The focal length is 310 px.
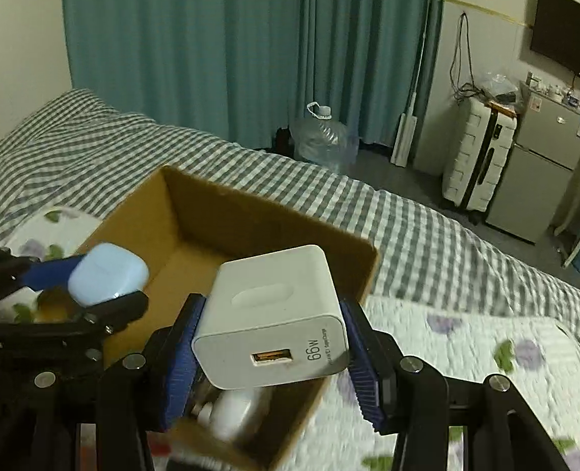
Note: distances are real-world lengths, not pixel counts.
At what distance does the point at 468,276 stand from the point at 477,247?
5.6cm

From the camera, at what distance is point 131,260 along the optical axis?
178 millimetres

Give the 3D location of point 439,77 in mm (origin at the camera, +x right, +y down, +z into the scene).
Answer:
(930, -950, 1594)

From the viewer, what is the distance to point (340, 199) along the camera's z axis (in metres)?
0.429

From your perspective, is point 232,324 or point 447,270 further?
point 447,270

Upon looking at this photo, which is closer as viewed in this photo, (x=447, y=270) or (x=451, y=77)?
(x=447, y=270)

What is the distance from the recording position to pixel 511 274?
0.350m

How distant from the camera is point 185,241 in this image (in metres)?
0.359

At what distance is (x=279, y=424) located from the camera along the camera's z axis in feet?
0.748

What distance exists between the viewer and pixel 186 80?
3.988 ft

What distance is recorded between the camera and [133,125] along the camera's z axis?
2.023ft

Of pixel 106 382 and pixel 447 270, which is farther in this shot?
pixel 447 270

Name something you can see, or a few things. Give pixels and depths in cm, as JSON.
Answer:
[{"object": "blue case", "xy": [108, 273], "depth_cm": 16.7}, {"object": "flowered quilt", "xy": [502, 361], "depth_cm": 25.7}]

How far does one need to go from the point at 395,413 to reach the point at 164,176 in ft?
0.946

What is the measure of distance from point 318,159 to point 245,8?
0.899 m

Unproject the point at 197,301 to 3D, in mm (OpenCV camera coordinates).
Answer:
(-33, 24, 109)

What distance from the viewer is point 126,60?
3.080 feet

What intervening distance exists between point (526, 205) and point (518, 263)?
4.575 ft
